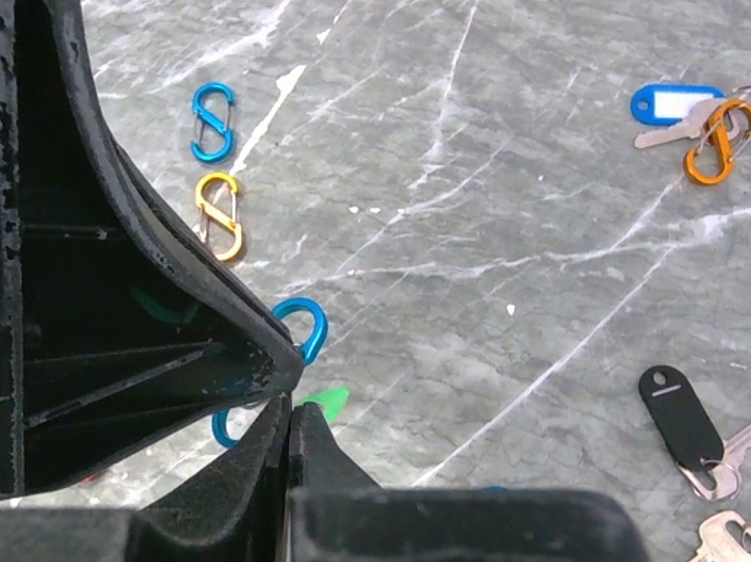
<question>If someone pokes the right side of the blue-tagged key at (658,103) from the camera's perspective, does it slide farther or closer with respect to the green tag at (339,398)?</question>
<answer>closer</answer>
<question>To shrink the gap between the green tag at (339,398) and the black-tagged key at (693,442), which way in the picture should the green tag at (339,398) be slid, right or left?</question>
<answer>right</answer>
